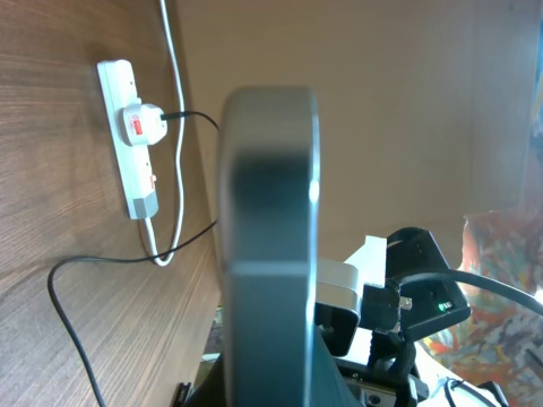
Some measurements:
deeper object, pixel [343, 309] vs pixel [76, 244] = pixel [76, 244]
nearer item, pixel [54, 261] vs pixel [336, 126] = pixel [54, 261]
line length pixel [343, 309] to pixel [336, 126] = 74 cm
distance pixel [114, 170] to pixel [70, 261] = 14 cm
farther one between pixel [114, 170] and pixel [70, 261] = pixel [114, 170]
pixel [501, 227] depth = 249 cm
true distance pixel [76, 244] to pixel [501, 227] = 278 cm
